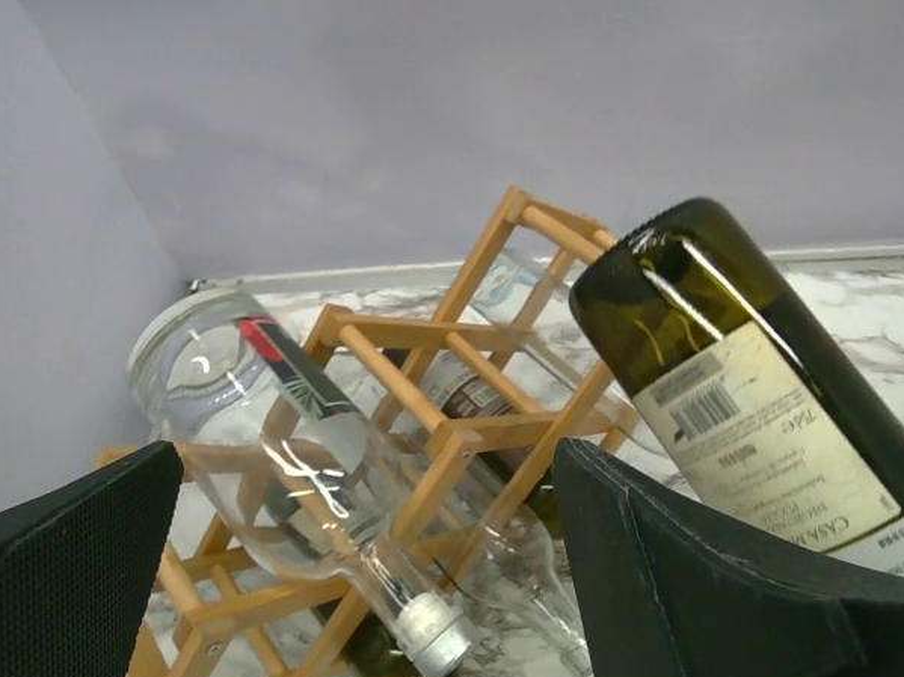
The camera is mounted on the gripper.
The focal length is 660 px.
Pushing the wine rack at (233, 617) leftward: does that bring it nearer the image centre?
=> No
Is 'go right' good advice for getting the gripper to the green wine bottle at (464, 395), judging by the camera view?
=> Yes
